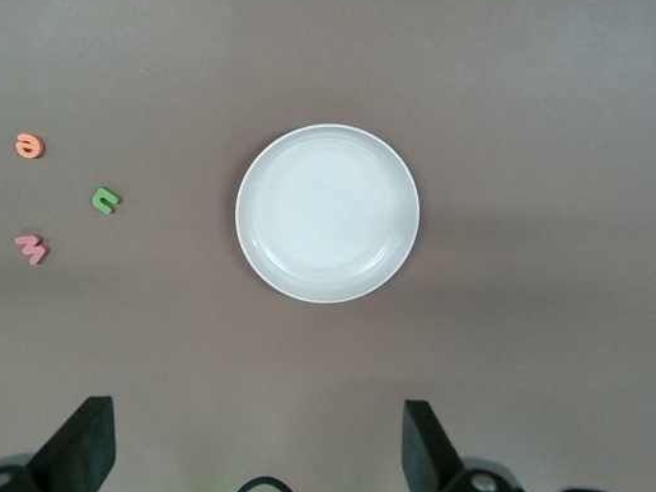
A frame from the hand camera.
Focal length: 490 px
How far ahead of the fingertips is the beige plate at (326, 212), measured along the gripper's pointing direction? No need to be exact.
Answer: 39 centimetres.
To point the jaws dead-on at the beige plate, how much should they move horizontally and vertically in the gripper frame? No need to be exact.
Answer: Right: 5 centimetres and up: 4 centimetres.
